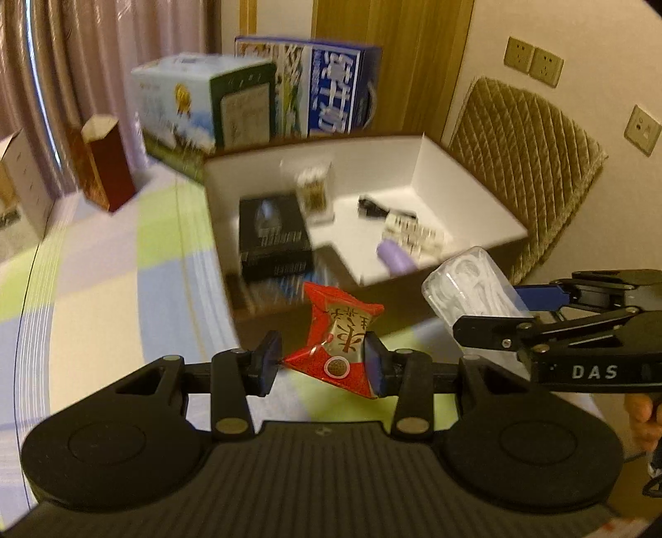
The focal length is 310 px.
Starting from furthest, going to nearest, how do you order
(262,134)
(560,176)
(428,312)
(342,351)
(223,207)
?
(560,176)
(262,134)
(223,207)
(428,312)
(342,351)

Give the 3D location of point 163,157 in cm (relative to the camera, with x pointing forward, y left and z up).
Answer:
(51.9, 31.2, 20.4)

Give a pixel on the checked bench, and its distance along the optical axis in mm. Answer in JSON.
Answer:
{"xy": [103, 289], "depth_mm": 337}

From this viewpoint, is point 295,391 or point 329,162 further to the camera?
point 329,162

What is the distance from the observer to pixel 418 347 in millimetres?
328

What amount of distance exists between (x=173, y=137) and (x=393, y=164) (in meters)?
0.375

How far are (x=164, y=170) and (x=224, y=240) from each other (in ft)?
0.859

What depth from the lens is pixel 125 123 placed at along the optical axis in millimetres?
1037

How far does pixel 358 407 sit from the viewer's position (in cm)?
27.9

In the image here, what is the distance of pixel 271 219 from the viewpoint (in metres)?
0.363

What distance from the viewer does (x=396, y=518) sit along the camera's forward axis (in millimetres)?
36

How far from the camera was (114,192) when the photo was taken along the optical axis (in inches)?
16.50

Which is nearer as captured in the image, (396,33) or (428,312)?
(428,312)

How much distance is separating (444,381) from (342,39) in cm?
67.1

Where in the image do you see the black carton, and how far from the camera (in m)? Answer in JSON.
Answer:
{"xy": [274, 236], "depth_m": 0.338}

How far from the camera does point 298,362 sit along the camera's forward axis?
140 millimetres

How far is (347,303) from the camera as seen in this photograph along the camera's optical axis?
0.162m

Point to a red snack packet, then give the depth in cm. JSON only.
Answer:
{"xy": [339, 337], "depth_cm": 14.4}

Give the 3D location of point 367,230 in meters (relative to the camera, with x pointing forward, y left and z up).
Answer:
(0.446, -0.063, 0.048)

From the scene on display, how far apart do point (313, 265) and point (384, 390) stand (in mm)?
253
